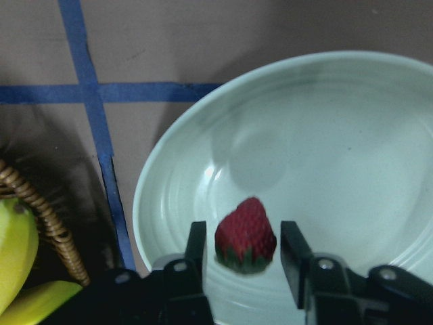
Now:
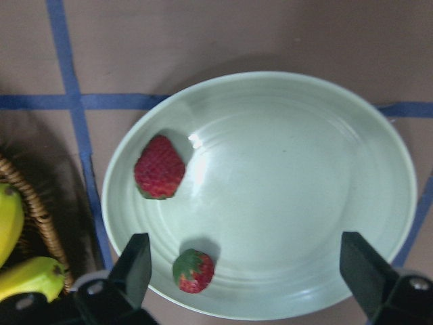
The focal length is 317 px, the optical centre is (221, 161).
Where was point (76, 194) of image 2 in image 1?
[95, 202]
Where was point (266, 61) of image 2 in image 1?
[336, 38]
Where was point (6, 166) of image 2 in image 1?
[13, 177]
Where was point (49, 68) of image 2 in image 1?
[58, 51]
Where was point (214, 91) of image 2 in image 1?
[276, 77]
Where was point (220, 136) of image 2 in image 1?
[273, 132]
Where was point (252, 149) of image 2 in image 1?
[310, 147]
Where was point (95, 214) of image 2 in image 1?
[117, 223]
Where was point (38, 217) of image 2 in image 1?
[56, 236]
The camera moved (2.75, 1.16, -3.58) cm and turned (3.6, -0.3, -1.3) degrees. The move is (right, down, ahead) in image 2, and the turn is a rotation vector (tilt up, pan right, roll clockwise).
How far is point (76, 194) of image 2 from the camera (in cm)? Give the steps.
Match in image 1: (95, 202)
Lens distortion: small
Without the rotation = (95, 202) rotated by (-3.6, 0.3, 1.3) degrees = (95, 219)
Disparity in y = 219 − 194 = 25 px
Pixels from centre = 219 − 161 = 58 px
Depth = (focal length × move down − pixels from centre × move ahead) / disparity = (317 × 1.16 − 58 × (-3.58)) / 25 = (367.72 − (-207.64)) / 25 = 575.36 / 25 = 23.0 cm
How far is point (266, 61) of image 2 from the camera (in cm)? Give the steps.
Match in image 1: (336, 38)
Lens distortion: small
Without the rotation = (336, 38) rotated by (-3.6, 0.3, 1.3) degrees = (338, 63)
Disparity in x = 338 − 266 = 72 px
Pixels from centre = 338 − 221 = 117 px
Depth = (focal length × move right − pixels from centre × move ahead) / disparity = (317 × 2.75 − 117 × (-3.58)) / 72 = (871.75 − (-418.86)) / 72 = 1290.61 / 72 = 17.9 cm
